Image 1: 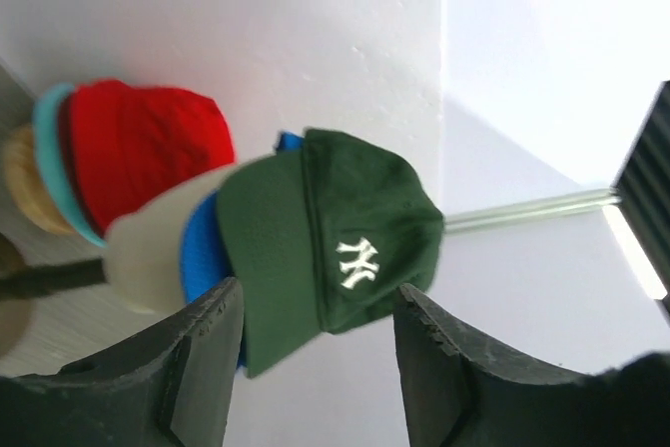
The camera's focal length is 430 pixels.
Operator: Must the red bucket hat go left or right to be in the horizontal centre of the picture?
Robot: right
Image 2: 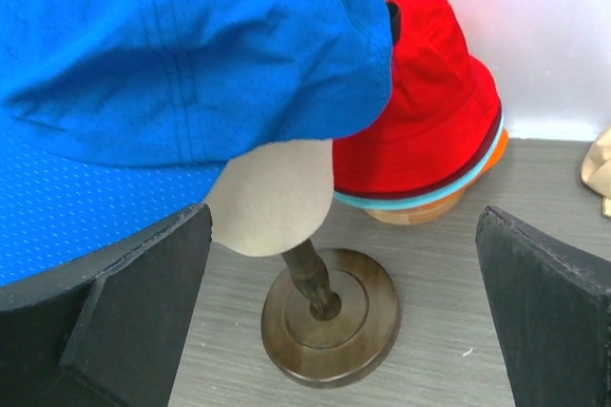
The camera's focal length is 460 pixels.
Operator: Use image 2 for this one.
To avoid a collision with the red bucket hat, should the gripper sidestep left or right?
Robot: left
